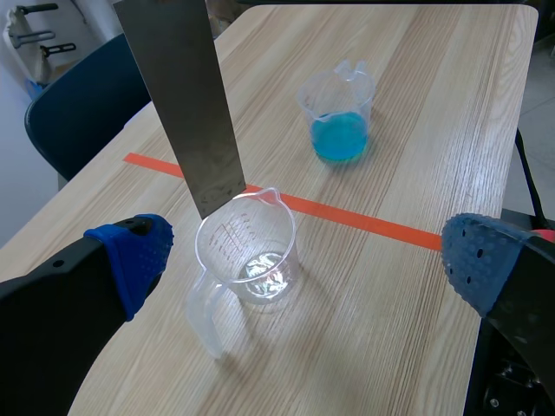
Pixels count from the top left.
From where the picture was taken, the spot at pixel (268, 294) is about 0.34 metres away.
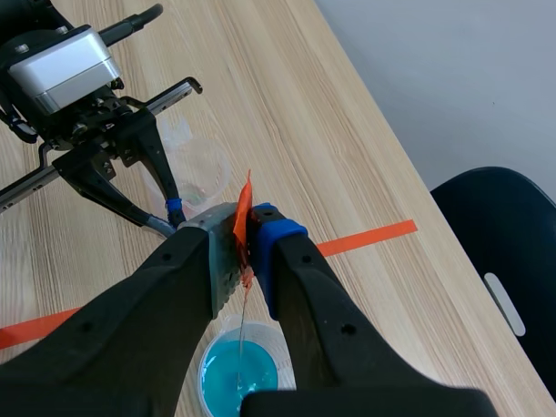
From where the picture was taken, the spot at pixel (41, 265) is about 0.39 metres away.
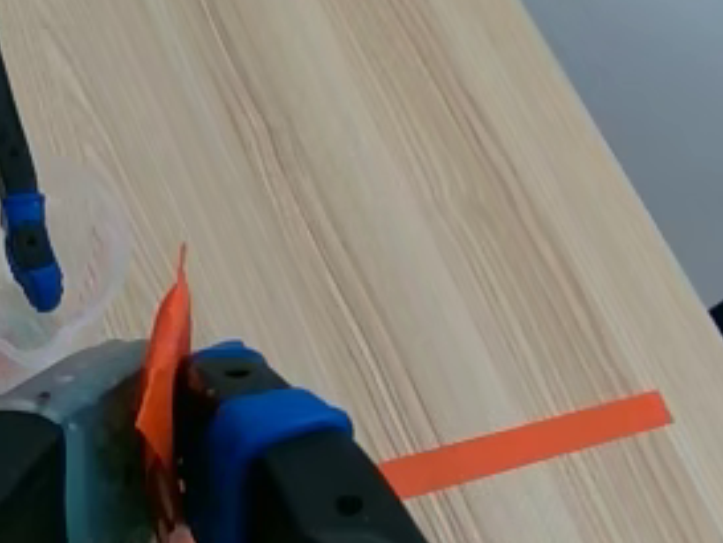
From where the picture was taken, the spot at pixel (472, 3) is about 0.69 metres away.
